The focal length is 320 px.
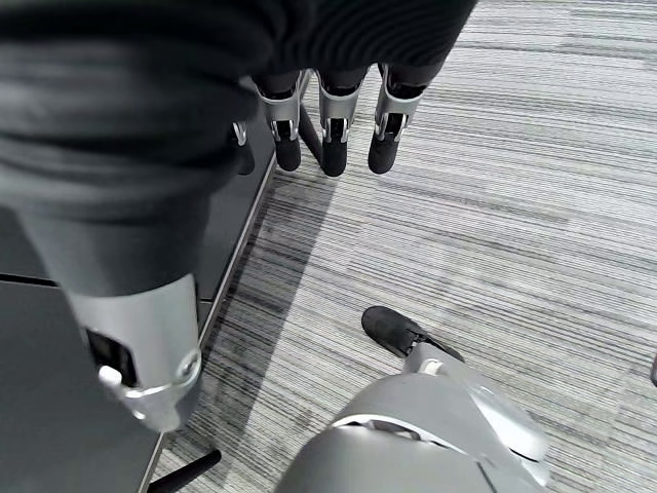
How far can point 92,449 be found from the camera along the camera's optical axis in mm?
322

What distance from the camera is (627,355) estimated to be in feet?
1.52

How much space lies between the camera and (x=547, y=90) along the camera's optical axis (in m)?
0.58

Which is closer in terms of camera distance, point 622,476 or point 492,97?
point 622,476

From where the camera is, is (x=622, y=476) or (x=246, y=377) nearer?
(x=622, y=476)

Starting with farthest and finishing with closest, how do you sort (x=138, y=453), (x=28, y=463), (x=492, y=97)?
(x=492, y=97) → (x=138, y=453) → (x=28, y=463)

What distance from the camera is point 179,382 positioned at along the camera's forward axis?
7.7cm

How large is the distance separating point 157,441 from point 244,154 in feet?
1.46

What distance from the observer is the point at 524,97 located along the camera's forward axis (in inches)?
23.14

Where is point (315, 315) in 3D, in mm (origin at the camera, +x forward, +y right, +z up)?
(622, 5, -101)

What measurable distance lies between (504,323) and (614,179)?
28.7cm

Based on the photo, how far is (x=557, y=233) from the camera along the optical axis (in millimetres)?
523

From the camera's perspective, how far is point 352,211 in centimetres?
64.6

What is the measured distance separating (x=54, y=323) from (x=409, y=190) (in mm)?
560

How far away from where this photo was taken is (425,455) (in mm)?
98

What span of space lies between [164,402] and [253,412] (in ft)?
1.98

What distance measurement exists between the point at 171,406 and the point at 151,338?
24mm

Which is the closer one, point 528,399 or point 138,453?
point 138,453

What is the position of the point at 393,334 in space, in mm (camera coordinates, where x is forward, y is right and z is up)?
(533, 132, -116)

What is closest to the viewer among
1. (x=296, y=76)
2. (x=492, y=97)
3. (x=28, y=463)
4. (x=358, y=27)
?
(x=358, y=27)

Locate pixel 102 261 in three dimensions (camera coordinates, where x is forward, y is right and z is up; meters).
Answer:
(0.056, -0.036, 0.000)

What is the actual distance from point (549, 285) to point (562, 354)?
10.6cm

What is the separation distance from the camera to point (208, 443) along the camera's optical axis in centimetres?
63.8
